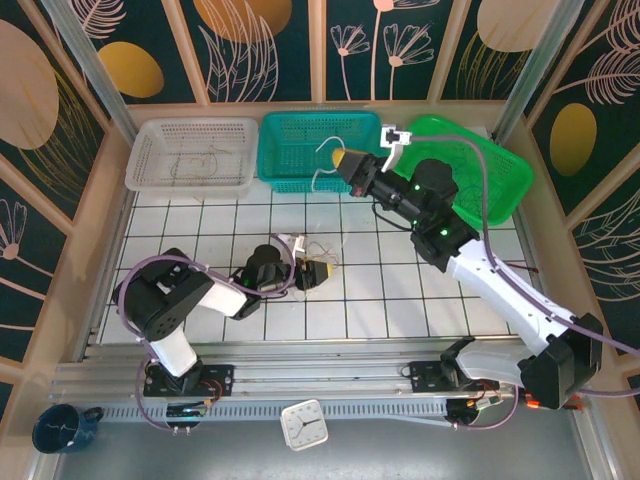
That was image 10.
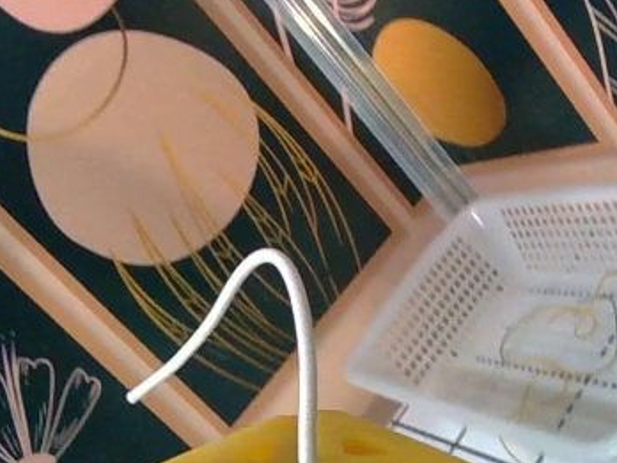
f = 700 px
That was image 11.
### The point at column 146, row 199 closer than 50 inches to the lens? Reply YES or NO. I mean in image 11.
YES

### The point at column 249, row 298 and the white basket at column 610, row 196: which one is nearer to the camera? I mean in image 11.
white basket at column 610, row 196

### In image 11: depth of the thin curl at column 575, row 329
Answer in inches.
27.2

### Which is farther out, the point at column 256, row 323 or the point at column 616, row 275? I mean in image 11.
point at column 256, row 323

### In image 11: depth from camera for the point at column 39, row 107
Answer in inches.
27.4

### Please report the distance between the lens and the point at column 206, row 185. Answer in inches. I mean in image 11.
30.7

